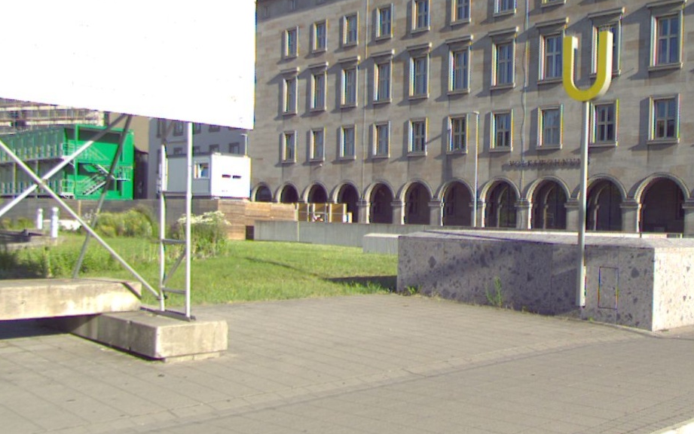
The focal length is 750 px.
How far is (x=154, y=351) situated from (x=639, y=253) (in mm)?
7193

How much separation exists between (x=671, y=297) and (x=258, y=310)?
6192 millimetres

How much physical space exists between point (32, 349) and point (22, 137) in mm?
67893

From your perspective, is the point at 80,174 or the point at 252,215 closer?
the point at 252,215

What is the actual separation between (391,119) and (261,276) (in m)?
38.9

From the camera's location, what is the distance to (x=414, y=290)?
46.2 feet

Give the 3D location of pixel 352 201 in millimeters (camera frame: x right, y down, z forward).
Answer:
(520, -1200, 62089)

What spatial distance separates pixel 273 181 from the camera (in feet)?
209

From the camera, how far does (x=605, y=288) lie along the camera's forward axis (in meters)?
11.3

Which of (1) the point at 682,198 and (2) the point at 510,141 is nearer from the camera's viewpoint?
(1) the point at 682,198

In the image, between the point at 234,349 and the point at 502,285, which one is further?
the point at 502,285

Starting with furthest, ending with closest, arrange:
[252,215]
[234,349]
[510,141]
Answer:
[252,215] > [510,141] > [234,349]

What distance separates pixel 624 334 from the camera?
1009 centimetres

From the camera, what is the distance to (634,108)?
40008 mm

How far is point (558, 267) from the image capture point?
11.9 metres

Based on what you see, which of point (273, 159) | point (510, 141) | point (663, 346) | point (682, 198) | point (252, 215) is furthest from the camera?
point (273, 159)

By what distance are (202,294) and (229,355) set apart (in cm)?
511

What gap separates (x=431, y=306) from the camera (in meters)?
12.2

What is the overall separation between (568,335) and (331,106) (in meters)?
50.0

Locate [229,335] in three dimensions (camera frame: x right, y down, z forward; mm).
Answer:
(-1345, 1329, 8828)

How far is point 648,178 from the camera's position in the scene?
39371mm

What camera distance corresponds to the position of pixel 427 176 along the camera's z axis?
168 feet

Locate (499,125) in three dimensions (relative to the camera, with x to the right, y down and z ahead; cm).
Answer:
(1122, -645, 5405)
